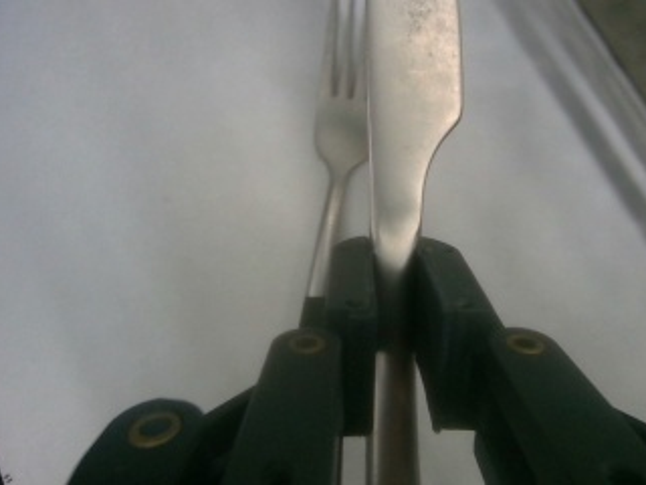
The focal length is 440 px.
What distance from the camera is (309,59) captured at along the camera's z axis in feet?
0.54

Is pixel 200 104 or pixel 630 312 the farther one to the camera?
pixel 200 104

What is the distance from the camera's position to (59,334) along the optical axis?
0.521ft

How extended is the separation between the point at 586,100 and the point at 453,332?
124 mm

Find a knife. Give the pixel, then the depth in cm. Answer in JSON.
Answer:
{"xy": [408, 130], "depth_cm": 8.8}

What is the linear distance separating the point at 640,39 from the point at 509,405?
0.449 feet

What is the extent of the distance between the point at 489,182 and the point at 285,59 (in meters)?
0.09

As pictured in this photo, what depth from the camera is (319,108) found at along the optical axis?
0.16 meters

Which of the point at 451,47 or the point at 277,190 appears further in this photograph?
the point at 277,190

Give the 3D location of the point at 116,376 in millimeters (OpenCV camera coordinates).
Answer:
(-70, 46, 154)

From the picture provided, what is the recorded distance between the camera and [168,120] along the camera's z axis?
16.7 centimetres

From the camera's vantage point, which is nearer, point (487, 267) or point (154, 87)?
point (487, 267)

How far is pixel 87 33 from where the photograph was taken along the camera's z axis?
0.18 m

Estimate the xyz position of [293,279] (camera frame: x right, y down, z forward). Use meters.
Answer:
(-0.010, 0.013, 0.151)

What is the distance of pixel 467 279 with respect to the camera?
7.8 centimetres

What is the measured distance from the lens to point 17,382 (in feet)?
0.52

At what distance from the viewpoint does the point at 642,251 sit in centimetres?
13.7

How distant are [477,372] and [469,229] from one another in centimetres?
8.5
